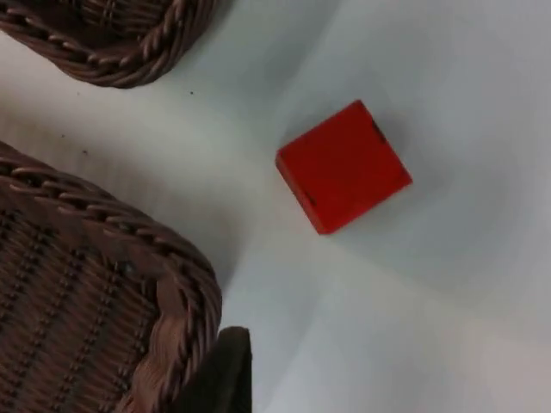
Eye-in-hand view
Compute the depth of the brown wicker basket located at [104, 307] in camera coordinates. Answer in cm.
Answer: 29.0 centimeters.
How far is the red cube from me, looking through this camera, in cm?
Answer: 26.0 centimeters.
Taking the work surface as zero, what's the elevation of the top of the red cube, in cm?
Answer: 4.8 centimeters.
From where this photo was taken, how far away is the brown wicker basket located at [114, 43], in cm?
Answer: 28.2 centimeters.
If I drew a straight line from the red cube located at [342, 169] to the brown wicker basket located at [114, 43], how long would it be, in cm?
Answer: 13.9 centimeters.
